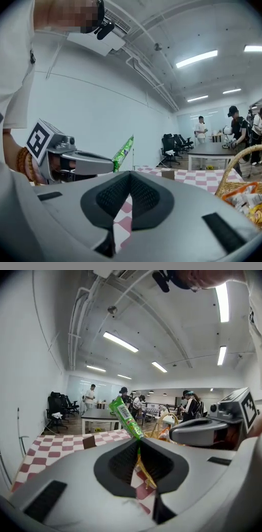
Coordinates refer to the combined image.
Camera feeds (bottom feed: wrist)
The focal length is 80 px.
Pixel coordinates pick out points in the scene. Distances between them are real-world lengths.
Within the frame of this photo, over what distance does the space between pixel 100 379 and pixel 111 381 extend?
89.7 cm

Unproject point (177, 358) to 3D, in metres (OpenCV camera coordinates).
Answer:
(2.308, -2.150, 3.192)

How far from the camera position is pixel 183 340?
1925 millimetres

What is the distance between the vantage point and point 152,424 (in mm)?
3730

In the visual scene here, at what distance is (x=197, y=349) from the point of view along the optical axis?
6.739 ft

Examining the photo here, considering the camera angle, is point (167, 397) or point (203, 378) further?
point (167, 397)

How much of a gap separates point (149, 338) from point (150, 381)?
3.169m

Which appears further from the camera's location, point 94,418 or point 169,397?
point 169,397

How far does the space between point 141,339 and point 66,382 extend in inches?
187.01

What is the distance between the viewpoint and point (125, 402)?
81.49 inches

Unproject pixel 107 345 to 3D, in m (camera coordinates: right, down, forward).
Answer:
(-1.149, -2.602, 3.086)

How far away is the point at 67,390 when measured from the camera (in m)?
4.041

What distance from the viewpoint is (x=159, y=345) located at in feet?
8.779

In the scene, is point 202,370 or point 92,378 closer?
point 202,370

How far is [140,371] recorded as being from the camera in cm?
581.8

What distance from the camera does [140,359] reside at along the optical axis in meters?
4.070

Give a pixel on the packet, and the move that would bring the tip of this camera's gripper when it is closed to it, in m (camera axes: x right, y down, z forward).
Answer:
[125, 418], offset (-0.022, -0.023, 0.005)

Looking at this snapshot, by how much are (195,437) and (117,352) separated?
4475mm
